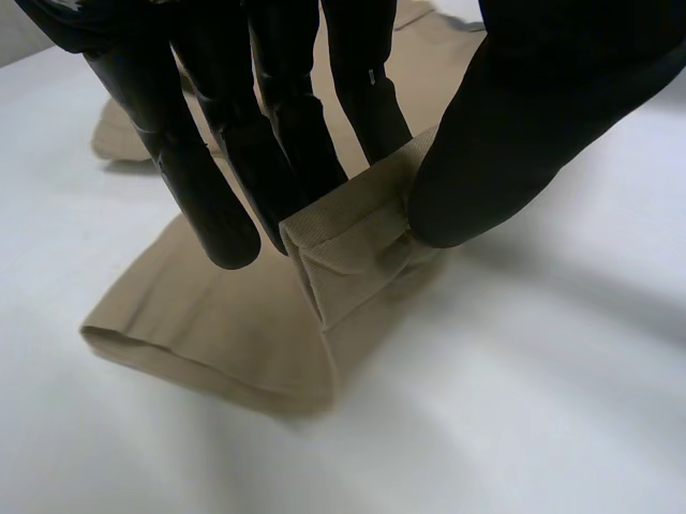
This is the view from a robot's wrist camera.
I need the depth offset of the spot at x=522, y=232 relative to the spot at x=576, y=345, please.
Options: 8 cm | 5 cm
Answer: 5 cm
Distance of the spot at x=527, y=434 from camera < 31 cm?
Options: No | Yes
Answer: Yes
From this vantage point, how far off is the spot at x=550, y=227?
Options: 45 cm | 103 cm | 68 cm | 30 cm
Answer: 30 cm
what depth is the spot at x=636, y=453 at
Options: 21 cm | 64 cm | 44 cm | 31 cm
Answer: 21 cm
Need depth of the spot at x=557, y=216 from the camera.
Options: 17 cm | 30 cm | 9 cm
Answer: 30 cm
How far from the camera would you say the spot at x=587, y=292 is?
Options: 58 cm | 27 cm
Answer: 27 cm
How much is the distance from the spot at x=587, y=292 to the spot at x=522, y=232?
Options: 3 cm | 2 cm | 6 cm | 10 cm
Answer: 6 cm
Determine the distance from the spot at x=576, y=345 to the spot at x=550, y=227.
Options: 15 cm | 24 cm | 9 cm | 5 cm
Answer: 9 cm
